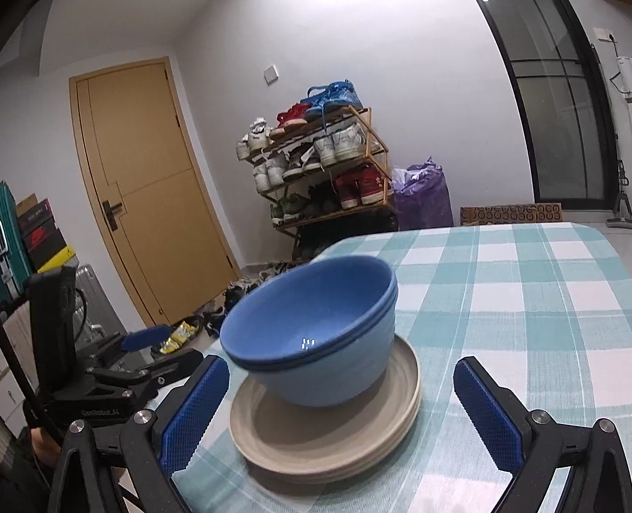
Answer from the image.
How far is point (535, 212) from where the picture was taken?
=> 2.9 feet
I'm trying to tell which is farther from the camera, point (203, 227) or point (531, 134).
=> point (203, 227)
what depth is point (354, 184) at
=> 3.7 feet
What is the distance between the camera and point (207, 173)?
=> 6.8 feet
